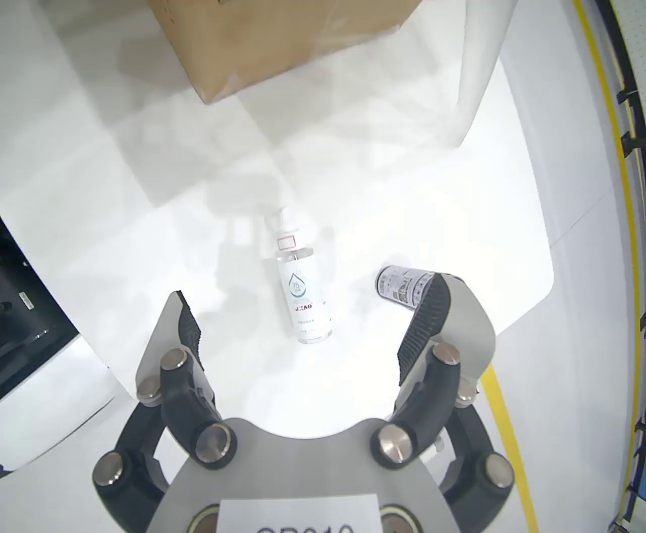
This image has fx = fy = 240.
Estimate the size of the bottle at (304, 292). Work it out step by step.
Physical span: about 14.1 cm
Endpoints: (283, 208), (316, 341)
Span in pixels = sqrt((316 - 283)^2 + (341 - 208)^2) = 137 px
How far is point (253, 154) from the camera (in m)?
0.241
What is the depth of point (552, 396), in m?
1.484
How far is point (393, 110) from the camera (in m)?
0.270
